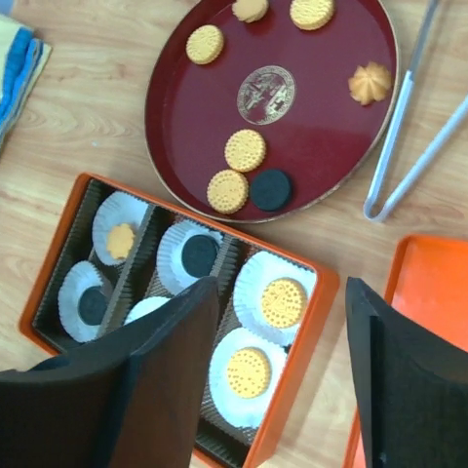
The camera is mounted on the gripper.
For the next grasp on the dark red plate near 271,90, shift left or shift right? -> Left
I need the approach-axis distance from the fingertips to the black cookie near 271,187. Spell it out. -> Nine inches
How far in the gripper's pointing direction does the dark red plate lie beyond the fingertips? Spell it out. -> Thirteen inches
How far in the gripper's pointing direction does the tan cookie near 205,43 lie beyond the fingertips? Spell it out. -> Sixteen inches
What's the forward offset of the golden cookie near 248,370 from the fingertips along the tool axis? Spell it out. -> Three inches
